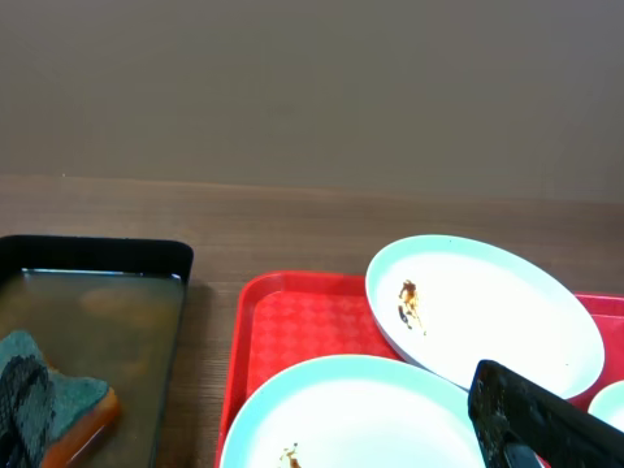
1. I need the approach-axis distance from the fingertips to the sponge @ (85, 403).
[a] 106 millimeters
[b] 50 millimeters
[a]
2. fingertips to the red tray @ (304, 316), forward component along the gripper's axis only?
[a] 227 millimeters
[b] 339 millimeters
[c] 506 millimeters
[a]
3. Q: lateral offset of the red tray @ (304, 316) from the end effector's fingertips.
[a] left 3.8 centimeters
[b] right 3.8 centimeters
[b]
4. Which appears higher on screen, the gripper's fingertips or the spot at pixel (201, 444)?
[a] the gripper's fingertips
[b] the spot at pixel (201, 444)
[a]
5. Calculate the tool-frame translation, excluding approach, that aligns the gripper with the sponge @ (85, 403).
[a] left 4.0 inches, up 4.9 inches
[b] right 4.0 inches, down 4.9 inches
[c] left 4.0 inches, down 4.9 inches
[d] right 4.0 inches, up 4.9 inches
[c]
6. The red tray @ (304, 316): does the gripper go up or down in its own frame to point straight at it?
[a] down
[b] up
[a]
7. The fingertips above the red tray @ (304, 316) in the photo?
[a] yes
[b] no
[b]
